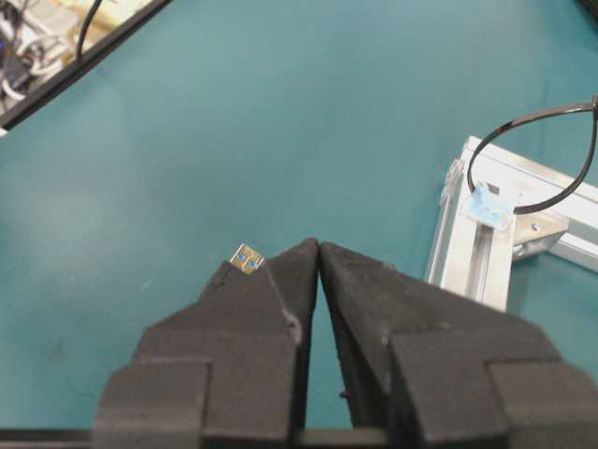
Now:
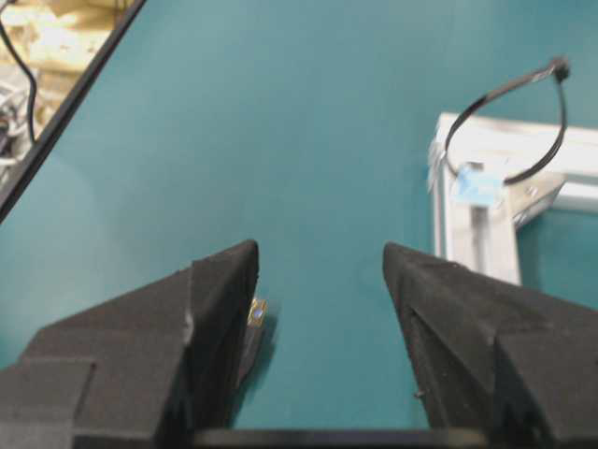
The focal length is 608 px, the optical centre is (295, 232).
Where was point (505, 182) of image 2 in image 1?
[515, 211]
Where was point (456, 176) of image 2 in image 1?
[473, 190]
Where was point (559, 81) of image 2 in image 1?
[595, 120]
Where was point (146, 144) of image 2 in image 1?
[185, 89]
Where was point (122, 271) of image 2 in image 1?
[135, 195]
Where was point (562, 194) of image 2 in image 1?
[562, 240]
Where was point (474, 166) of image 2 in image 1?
[490, 189]
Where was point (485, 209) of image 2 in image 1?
[491, 229]
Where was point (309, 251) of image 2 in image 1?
[315, 226]
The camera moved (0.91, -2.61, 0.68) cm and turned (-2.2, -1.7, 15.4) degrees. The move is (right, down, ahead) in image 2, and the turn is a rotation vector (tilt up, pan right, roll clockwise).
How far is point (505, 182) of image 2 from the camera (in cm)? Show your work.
Same point in image 1: (515, 211)
Lens distortion: small
Without the rotation = (515, 211) rotated by (2.2, 1.7, -15.4) degrees = (519, 126)
Disparity in y = 126 − 182 = -56 px
Pixels from centre = 126 − 232 = -106 px
Depth = (focal length × move down − pixels from centre × move ahead) / disparity = (608 × (-2.61) − (-106) × 0.68) / (-56) = (-1586.88 − (-72.08)) / (-56) = -1514.8 / (-56) = 27.1 cm
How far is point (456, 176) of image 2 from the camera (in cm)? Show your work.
Same point in image 1: (473, 190)
Lens distortion: small
Without the rotation = (473, 190) rotated by (2.2, 1.7, -15.4) degrees = (472, 117)
Disparity in y = 117 − 176 = -59 px
Pixels from centre = 117 − 232 = -115 px
Depth = (focal length × move down − pixels from centre × move ahead) / disparity = (608 × (-2.61) − (-115) × 0.68) / (-59) = (-1586.88 − (-78.2)) / (-59) = -1508.68 / (-59) = 25.6 cm
